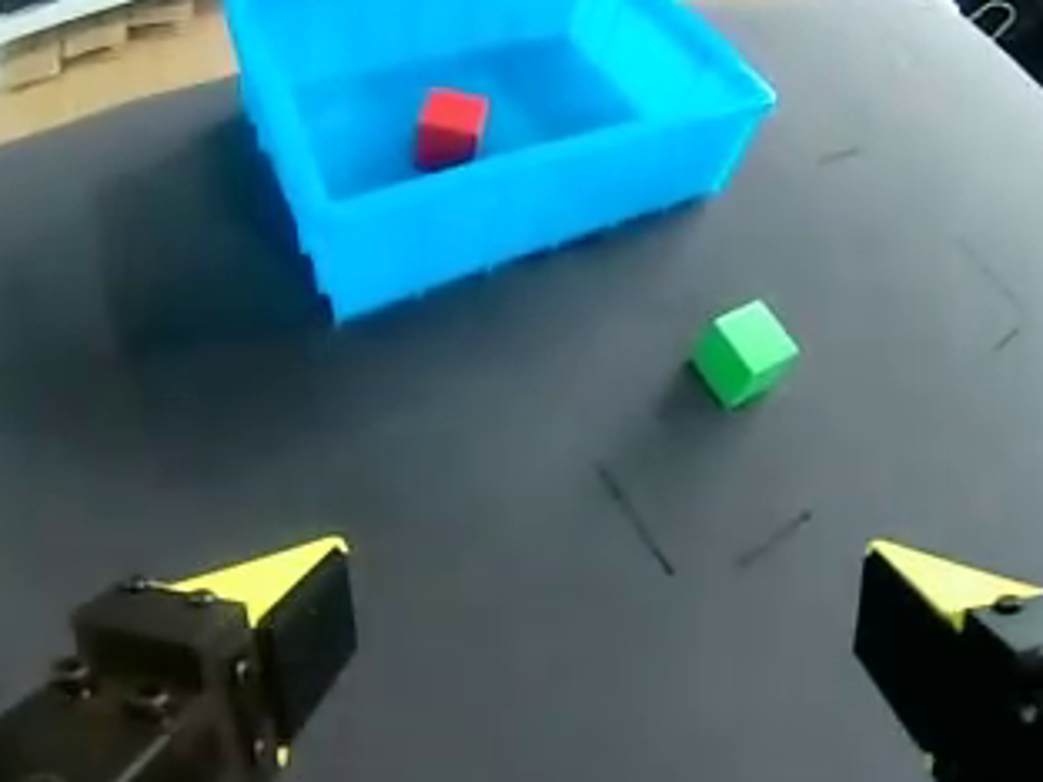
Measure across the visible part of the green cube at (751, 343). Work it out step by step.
Real size ≈ 4.5 cm
Edges: (705, 391), (778, 317)
Size in pixels = √((778 - 705)² + (391 - 317)²) = 104 px
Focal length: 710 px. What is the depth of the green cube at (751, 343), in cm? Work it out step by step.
Distance = focal length × real size / size in pixels = 710 × 4.5 / 104 = 30.7 cm
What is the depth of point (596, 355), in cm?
30.0
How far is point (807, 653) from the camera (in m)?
0.240
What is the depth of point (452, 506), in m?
0.245
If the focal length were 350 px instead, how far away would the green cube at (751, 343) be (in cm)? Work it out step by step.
Distance = focal length × real size / size in pixels = 350 × 4.5 / 104 = 15.1 cm
